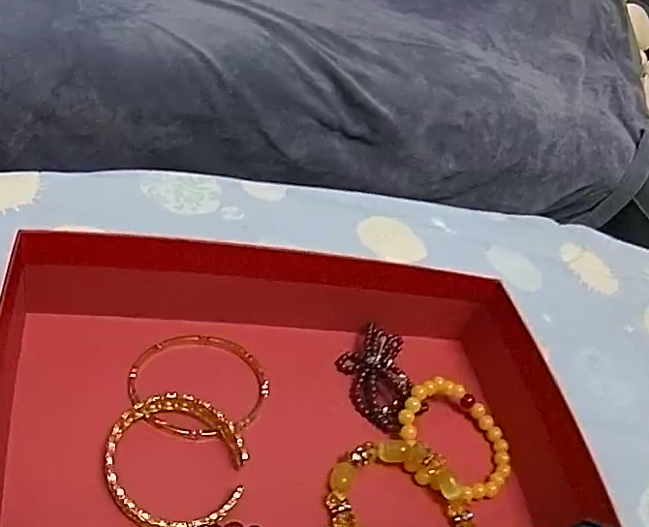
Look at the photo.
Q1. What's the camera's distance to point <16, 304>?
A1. 22.8 centimeters

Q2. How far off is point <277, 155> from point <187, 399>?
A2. 63.9 centimeters

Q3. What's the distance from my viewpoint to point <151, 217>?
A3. 33.9 centimeters

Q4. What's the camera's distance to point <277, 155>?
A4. 84.0 centimeters

